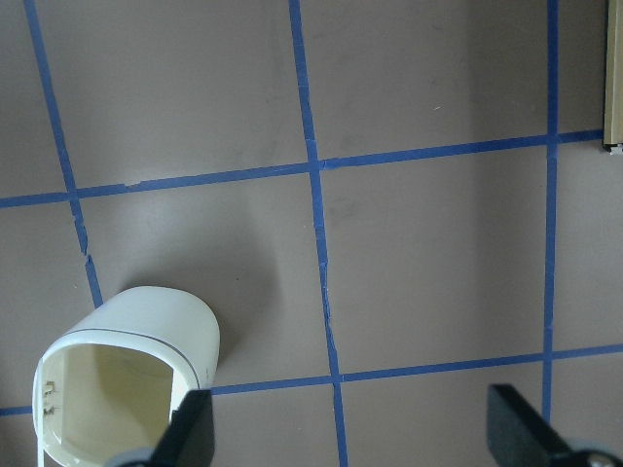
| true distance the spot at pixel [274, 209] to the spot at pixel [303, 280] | 8.1 cm |
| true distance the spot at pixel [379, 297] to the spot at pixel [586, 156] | 24.9 cm |
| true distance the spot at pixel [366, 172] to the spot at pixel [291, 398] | 26.6 cm |
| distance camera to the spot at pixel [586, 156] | 44.3 cm |
